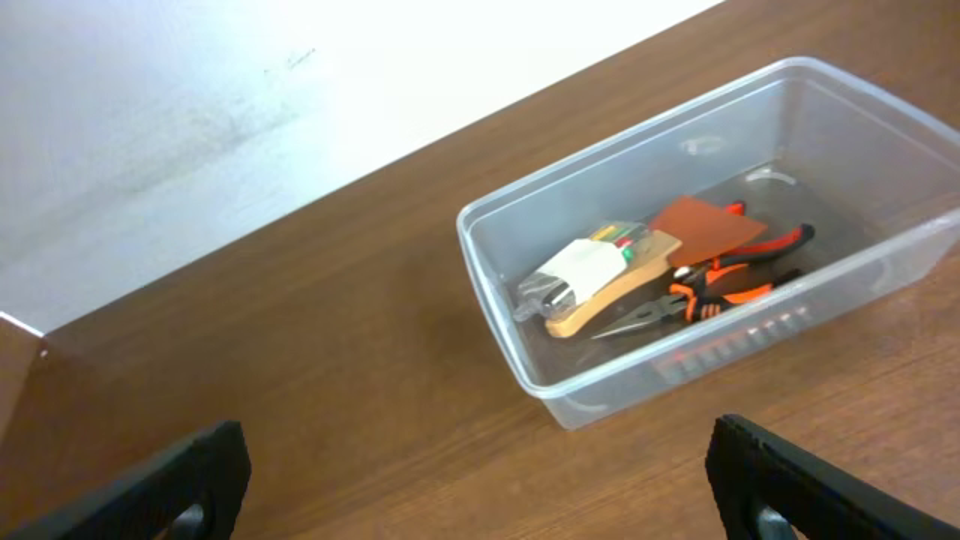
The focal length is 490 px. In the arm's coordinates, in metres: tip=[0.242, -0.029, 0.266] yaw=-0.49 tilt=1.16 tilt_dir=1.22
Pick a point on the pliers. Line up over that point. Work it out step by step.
Pliers: at (687, 300)
Where the gripper would land: below the picture
Offset right in the picture ~ 0.090 m
Offset up in the picture ~ 0.193 m
Picture right, in the arm's axes = (cos(yaw), sin(yaw)) = (cos(-0.49), sin(-0.49)) = (0.882, -0.471)
Picture up, in the arm's axes = (-sin(yaw), cos(yaw)) = (0.471, 0.882)
Move = offset right * picture right + offset up * picture up = 0.090 * (0.882, -0.471) + 0.193 * (0.471, 0.882) = (0.170, 0.128) m
Goal = tip + move = (0.242, -0.029) + (0.170, 0.128) = (0.412, 0.099) m
Distance to move = sqrt(0.170**2 + 0.128**2) = 0.213 m
Lined up to begin with (within 0.02 m)? 0.213 >= 0.02, so no
